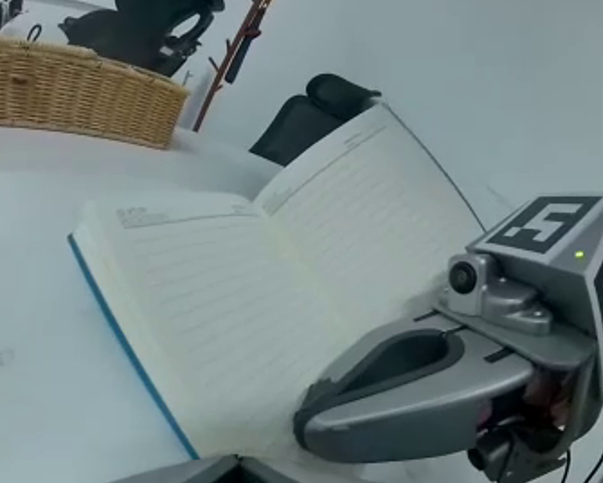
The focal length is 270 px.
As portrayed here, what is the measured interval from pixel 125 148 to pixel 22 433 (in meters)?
0.338

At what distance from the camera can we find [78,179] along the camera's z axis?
0.650ft

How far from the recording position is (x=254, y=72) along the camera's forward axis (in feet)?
6.038

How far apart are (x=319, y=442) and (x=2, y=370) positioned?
0.453 feet

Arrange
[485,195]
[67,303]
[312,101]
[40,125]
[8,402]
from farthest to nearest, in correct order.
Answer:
1. [312,101]
2. [485,195]
3. [40,125]
4. [67,303]
5. [8,402]

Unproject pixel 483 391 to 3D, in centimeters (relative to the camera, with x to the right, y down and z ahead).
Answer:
(7.0, 5.0, 8.4)

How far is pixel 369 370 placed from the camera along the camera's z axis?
0.126 meters

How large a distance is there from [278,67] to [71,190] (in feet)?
5.936

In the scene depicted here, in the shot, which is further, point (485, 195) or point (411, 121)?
point (411, 121)

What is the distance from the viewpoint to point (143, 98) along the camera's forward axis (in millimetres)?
301

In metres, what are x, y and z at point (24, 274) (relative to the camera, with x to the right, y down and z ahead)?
(-0.148, 0.008, 0.100)

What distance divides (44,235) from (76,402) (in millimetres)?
119

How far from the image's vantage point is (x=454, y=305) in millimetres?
145

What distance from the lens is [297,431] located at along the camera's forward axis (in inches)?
3.71

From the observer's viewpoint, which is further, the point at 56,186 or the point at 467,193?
the point at 467,193

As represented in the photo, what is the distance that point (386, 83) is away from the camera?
42.87 inches

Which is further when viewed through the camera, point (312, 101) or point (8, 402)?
point (312, 101)

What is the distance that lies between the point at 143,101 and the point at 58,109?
103 millimetres

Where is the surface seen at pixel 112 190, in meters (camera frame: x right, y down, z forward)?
(-0.167, -0.056, 0.214)

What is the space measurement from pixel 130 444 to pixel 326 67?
63.36 inches

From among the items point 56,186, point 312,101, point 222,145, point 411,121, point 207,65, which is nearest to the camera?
point 56,186

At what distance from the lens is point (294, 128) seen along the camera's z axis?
120.0 centimetres

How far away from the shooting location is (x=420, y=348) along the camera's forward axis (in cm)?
13.6
